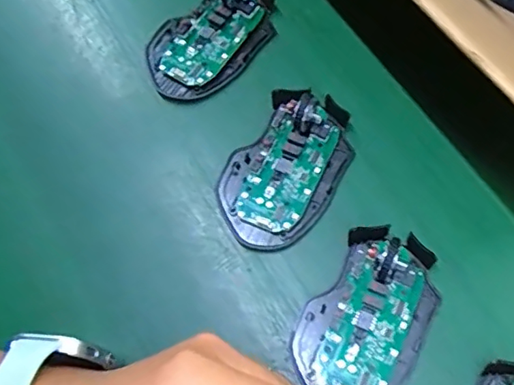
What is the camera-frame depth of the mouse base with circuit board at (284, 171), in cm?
35.3
